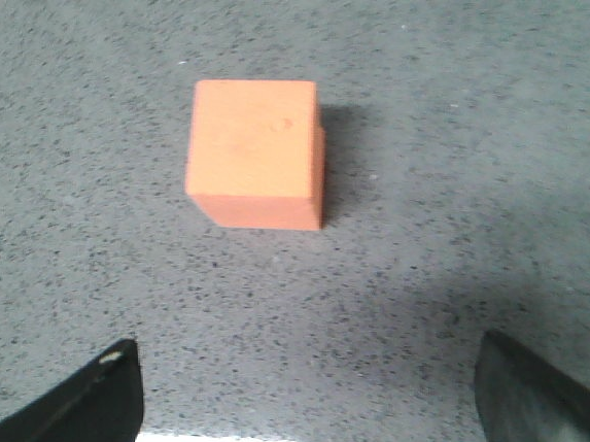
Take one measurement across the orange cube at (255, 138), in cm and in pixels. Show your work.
Actual span: about 8.1 cm
Edge pixels: (252, 227), (258, 80)
Span in pixels = sqrt((258 - 252)^2 + (227 - 80)^2) = 147 px
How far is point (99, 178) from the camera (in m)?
0.315
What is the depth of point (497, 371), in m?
0.102
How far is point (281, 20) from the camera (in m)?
0.332
